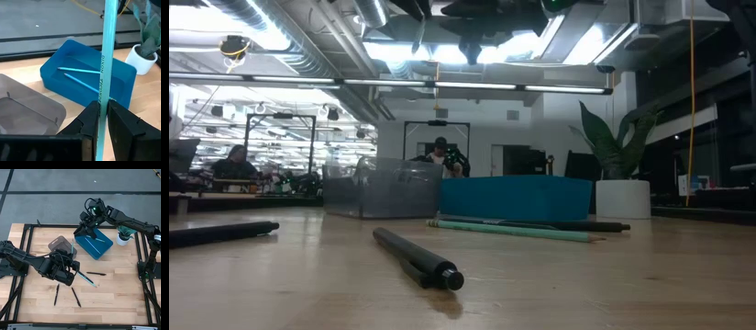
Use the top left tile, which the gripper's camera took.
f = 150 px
Q: From where this photo was taken, how far away is the surface at (122, 21)? I need it in cm. Just the number.
A: 285
Q: How far does the surface at (121, 16) sit from the light blue pencil at (105, 53)? I need it in cm. Just the number.
A: 329
Q: Can you tell how far the light blue pencil at (105, 53) is from the camera? I need it in cm. Just the number.
A: 9
Q: Let me know the depth of the surface at (97, 9). I need it in cm. Just the number.
A: 302
